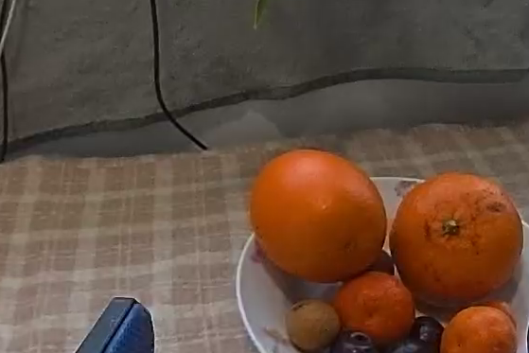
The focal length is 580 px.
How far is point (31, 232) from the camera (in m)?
0.337
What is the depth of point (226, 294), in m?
0.316
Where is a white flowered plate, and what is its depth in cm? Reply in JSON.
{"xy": [265, 291], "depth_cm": 28.9}
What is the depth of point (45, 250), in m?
0.326
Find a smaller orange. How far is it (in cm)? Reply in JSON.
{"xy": [370, 304], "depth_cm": 26.6}
